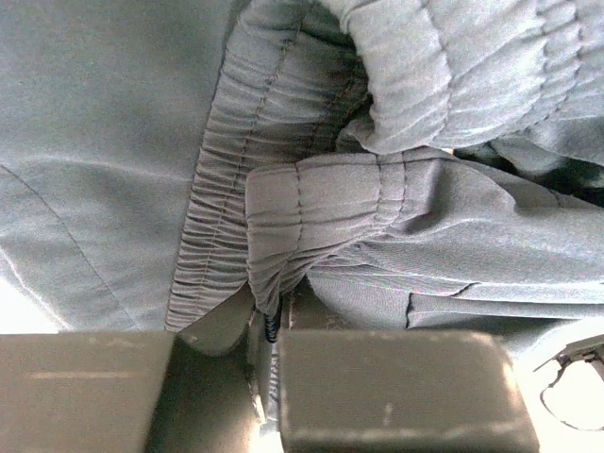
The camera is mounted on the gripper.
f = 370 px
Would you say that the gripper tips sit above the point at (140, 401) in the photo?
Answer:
Yep
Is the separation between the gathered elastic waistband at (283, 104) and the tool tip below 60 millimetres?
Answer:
Nope
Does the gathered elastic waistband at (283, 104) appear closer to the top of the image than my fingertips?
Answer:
Yep
